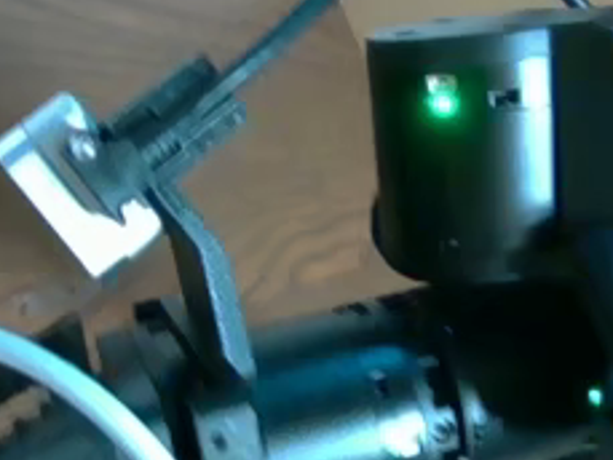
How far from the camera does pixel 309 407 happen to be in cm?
21.2

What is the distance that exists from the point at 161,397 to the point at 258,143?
1.857 feet

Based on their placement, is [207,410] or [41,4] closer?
[207,410]

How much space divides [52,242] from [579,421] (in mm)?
382

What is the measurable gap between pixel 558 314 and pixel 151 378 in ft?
0.360

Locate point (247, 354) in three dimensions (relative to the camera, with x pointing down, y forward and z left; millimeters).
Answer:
(30, 206, 14)

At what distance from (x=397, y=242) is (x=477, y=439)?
0.178 ft

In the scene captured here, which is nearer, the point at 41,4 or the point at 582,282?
the point at 582,282

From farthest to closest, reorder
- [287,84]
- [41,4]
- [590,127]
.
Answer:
[287,84] → [41,4] → [590,127]

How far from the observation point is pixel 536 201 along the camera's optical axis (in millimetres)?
210

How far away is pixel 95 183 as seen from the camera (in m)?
0.192

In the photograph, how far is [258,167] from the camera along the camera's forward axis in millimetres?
731

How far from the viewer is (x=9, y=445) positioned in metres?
0.178

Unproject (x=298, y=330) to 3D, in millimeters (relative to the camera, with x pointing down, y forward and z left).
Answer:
(27, 230, 3)

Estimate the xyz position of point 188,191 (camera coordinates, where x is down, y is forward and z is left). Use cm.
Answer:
(-2.9, 65.3, 9.0)

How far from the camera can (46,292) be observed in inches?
20.33

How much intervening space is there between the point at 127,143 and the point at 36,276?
0.349 metres

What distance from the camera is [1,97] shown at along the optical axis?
0.548 meters

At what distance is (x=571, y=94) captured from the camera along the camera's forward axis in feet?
0.662

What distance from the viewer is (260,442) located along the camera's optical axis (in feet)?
0.611

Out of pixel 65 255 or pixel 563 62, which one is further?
pixel 65 255

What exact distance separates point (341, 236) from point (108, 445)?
24.71 inches

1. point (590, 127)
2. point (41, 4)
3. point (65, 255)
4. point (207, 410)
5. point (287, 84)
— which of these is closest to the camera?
point (207, 410)
